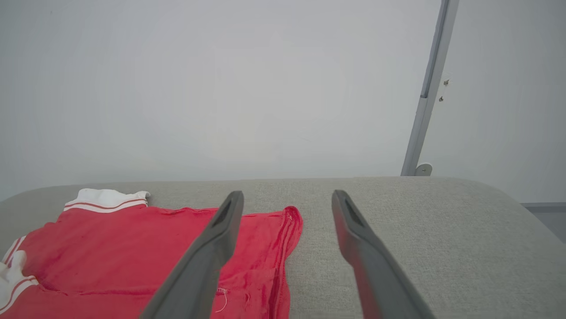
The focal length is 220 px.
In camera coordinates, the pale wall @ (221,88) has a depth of 507 mm.
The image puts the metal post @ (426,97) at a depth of 544 mm.
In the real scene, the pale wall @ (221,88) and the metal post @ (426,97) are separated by 501 mm, point to point.
